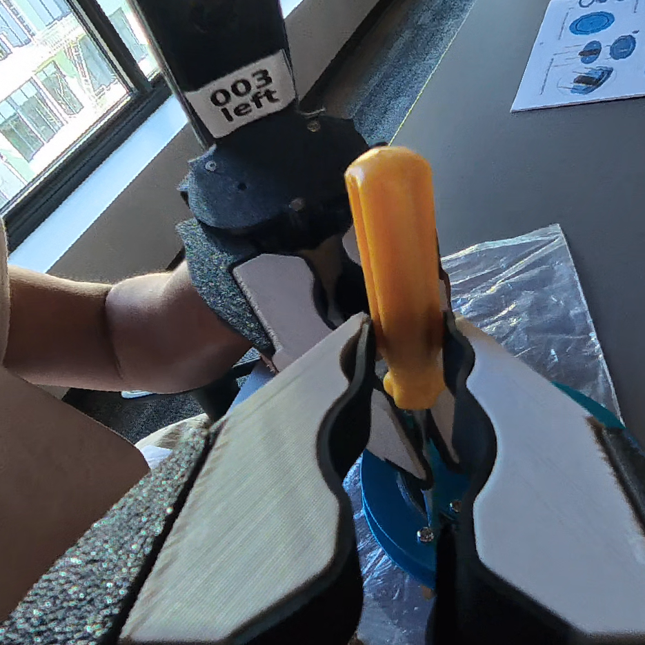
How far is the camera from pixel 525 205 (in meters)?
0.379

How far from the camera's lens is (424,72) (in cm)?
232.1

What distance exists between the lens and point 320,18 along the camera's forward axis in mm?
2514

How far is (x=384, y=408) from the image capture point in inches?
6.46

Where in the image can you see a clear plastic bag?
[528, 307]

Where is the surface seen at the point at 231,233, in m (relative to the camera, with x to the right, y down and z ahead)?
(-0.030, -0.031, 0.216)

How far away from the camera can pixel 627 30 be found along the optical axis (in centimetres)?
47.2

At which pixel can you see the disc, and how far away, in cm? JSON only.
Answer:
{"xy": [391, 522], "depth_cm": 21.2}

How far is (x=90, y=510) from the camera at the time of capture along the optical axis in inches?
16.28

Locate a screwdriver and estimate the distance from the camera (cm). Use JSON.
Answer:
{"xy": [394, 264], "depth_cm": 12.4}

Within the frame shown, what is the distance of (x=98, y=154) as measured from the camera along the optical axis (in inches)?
79.00

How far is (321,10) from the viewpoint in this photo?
250.8 centimetres
